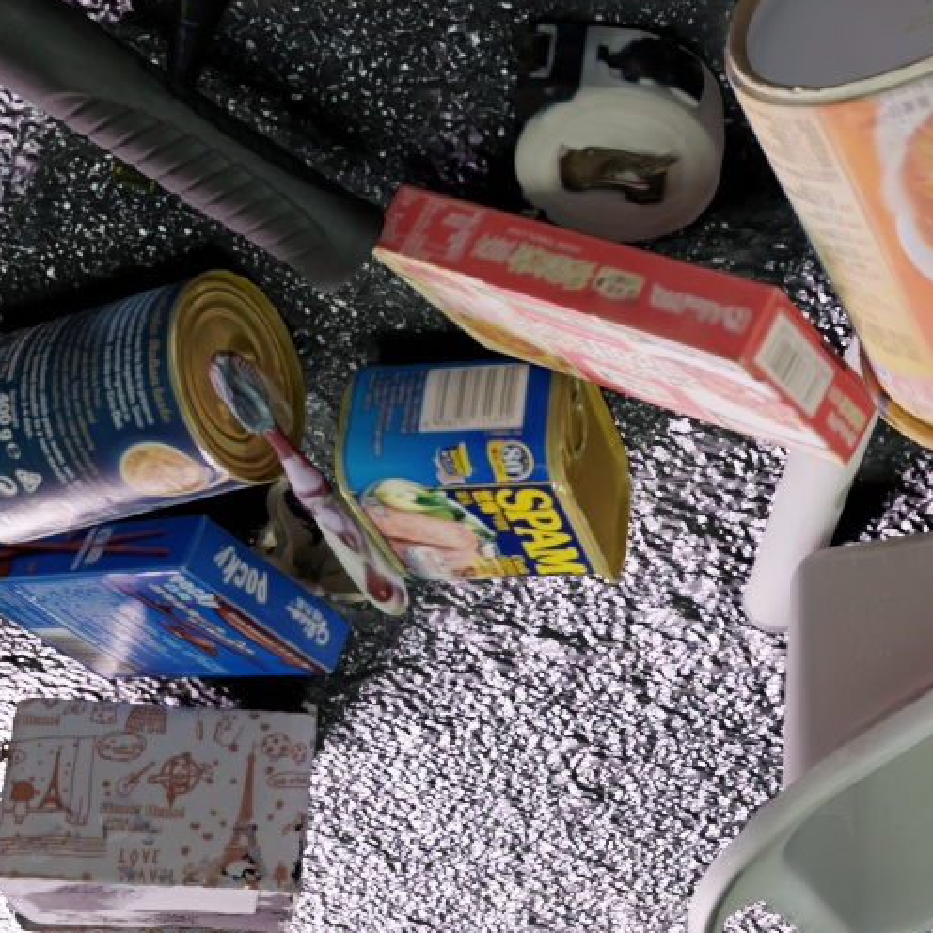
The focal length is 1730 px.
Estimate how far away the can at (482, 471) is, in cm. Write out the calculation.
Edge pixels: (336, 473), (629, 473)
True size ≈ 10.7 cm
Size in pixels = 629 − 336 = 293 px
Depth = focal length × true size ÷ size in pixels = 1730 × 10.7 ÷ 293 = 63.2 cm
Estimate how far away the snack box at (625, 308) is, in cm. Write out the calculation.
Edge pixels: (378, 241), (875, 406)
True size ≈ 16.0 cm
Size in pixels = √((875 − 378)² + (406 − 241)²) = 524 px
Depth = focal length × true size ÷ size in pixels = 1730 × 16.0 ÷ 524 = 52.8 cm
